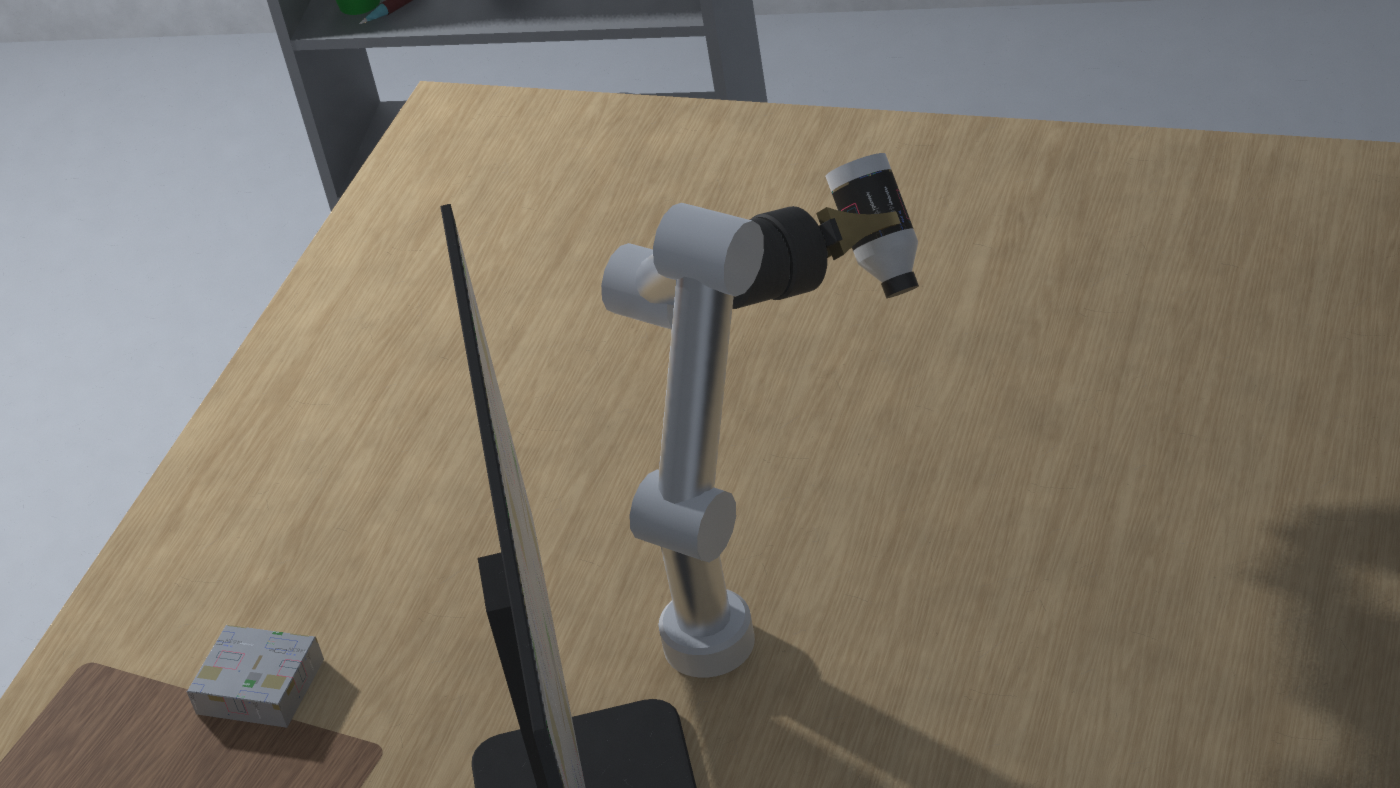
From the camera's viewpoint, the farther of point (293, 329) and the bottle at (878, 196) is point (293, 329).
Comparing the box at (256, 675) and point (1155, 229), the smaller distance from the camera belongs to the box at (256, 675).
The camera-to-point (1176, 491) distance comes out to 2.0 m.
